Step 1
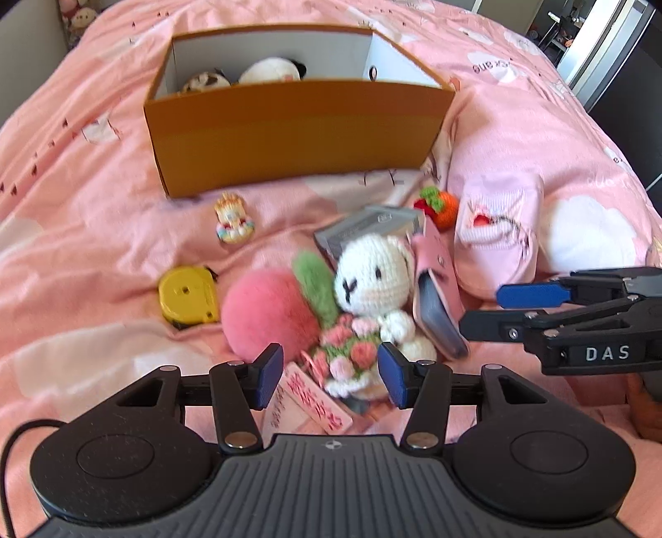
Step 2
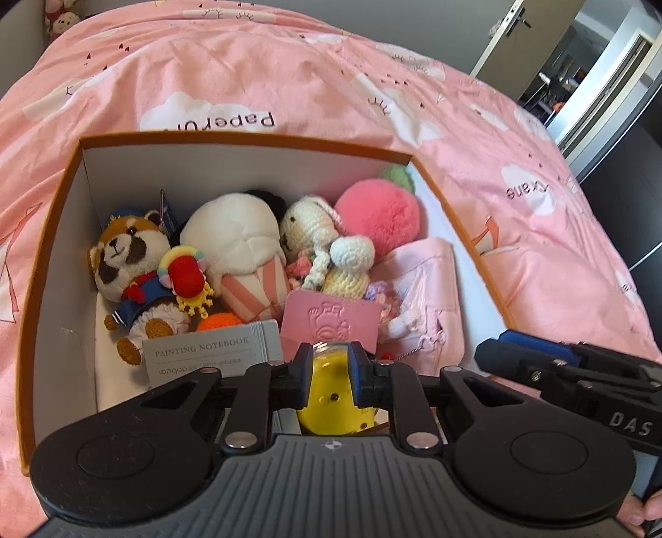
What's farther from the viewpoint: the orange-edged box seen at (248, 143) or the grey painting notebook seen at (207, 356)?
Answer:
the orange-edged box
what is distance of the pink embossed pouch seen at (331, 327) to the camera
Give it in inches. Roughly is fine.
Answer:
around 9 inches
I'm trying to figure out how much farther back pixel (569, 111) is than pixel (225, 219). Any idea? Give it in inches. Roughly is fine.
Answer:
around 80 inches
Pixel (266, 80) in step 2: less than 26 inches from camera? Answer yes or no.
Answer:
yes
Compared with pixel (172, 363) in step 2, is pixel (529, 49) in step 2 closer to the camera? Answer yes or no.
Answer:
no
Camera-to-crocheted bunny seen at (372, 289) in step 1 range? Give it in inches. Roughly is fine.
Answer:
around 8 inches
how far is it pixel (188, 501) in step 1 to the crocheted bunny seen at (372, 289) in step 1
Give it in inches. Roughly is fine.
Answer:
around 7 inches
